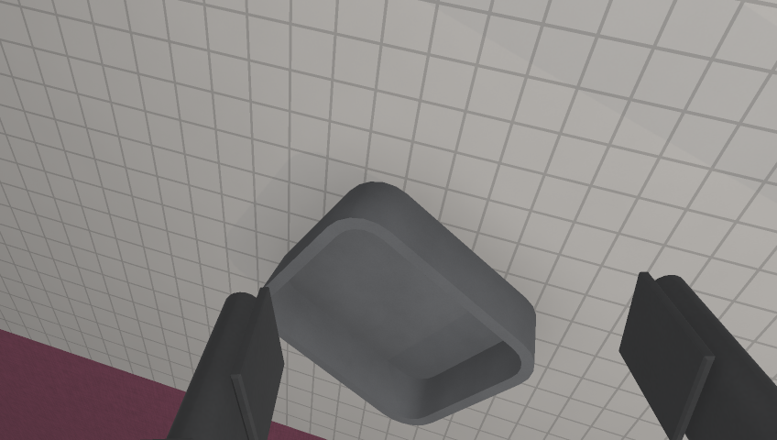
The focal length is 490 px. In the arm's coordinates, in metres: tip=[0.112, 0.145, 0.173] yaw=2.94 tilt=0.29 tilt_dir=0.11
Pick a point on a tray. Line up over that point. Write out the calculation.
Tray: pixel (401, 310)
Where the gripper would land: (499, 104)
Gap right in the image: about -0.048 m
Gap up in the image: about -0.136 m
Image right, in the arm's axes = (cos(yaw), sin(yaw)) = (cos(2.94), sin(2.94)) = (-0.980, 0.200)
Image up, in the arm's axes = (-sin(yaw), cos(yaw)) = (-0.200, -0.980)
Move = gap right * image right + gap up * image up = -0.048 * (-0.980, 0.200) + (-0.136) * (-0.200, -0.980) = (0.074, 0.124) m
Goal = tip + move = (0.112, 0.145) + (0.074, 0.124) = (0.186, 0.269) m
Length of the move = sqrt(0.074^2 + 0.124^2) = 0.144 m
Lined up before moving (within 0.02 m)? 0.144 >= 0.02, so no
